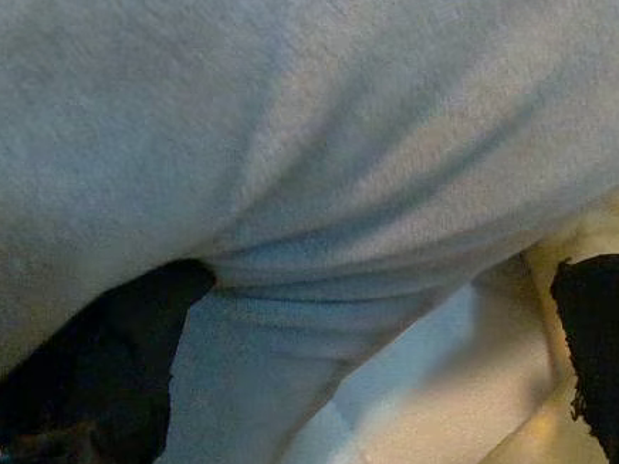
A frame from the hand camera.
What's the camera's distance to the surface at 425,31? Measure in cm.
7.2 centimeters
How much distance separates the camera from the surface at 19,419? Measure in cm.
6.0 centimeters
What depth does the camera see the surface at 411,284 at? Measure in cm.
11.7 centimeters
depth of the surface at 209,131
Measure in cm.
6.4 centimeters
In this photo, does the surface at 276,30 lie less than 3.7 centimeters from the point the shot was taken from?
no
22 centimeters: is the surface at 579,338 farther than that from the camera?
no
